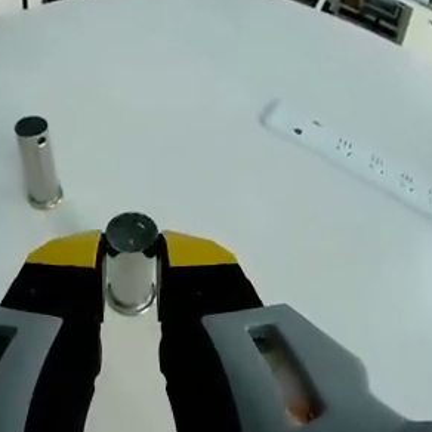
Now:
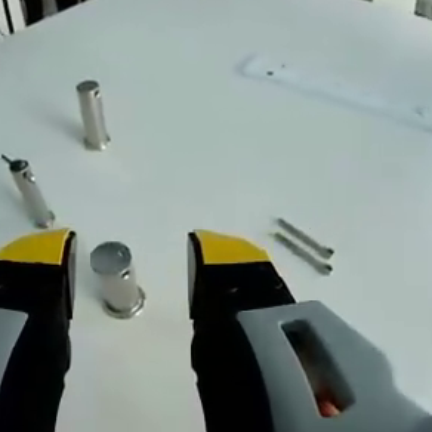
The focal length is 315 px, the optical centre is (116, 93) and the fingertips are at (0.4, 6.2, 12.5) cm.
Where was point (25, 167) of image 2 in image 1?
out of view
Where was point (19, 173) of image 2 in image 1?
out of view
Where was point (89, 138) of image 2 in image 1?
[34, 194]
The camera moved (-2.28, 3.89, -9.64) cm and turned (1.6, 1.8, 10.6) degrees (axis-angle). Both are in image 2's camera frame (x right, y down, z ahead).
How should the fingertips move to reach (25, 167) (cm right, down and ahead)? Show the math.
In image 1: out of view, so can't triangulate
Depth by eye ≈ 19.1 cm
Right of the camera ≈ -5.8 cm
Down from the camera ≈ 4.7 cm
Offset = (right, down, depth) − fingertips = (-5.8, 4.7, 19.1) − (0.4, 6.2, 12.5) = (-6.2, -1.5, 6.6) cm
Would closing now pinch that exact spot? no
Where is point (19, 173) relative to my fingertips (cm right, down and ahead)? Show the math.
In image 1: out of view, so can't triangulate
Depth by eye ≈ 18.9 cm
Right of the camera ≈ -6.1 cm
Down from the camera ≈ 5.1 cm
Offset = (right, down, depth) − fingertips = (-6.1, 5.1, 18.9) − (0.4, 6.2, 12.5) = (-6.5, -1.1, 6.4) cm
Would closing now pinch that exact spot? no
